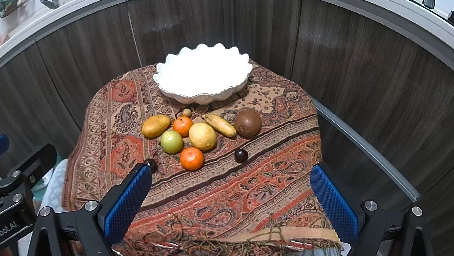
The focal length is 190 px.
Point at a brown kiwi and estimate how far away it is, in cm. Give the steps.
Position in the image: (247, 124)
Edge pixels: (247, 109), (248, 137)
Size in pixels = √((248 - 247)² + (137 - 109)²) = 28 px
Physical size ≈ 6.1 cm
Depth = focal length · physical size / size in pixels = 190 · 6.1 / 28 = 41.4 cm
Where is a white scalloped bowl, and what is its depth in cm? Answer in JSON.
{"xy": [204, 74], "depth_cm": 61.7}
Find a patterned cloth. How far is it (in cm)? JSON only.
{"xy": [227, 210], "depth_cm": 30.1}
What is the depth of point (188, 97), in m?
0.45
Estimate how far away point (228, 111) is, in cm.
49.2
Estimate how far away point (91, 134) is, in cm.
42.5
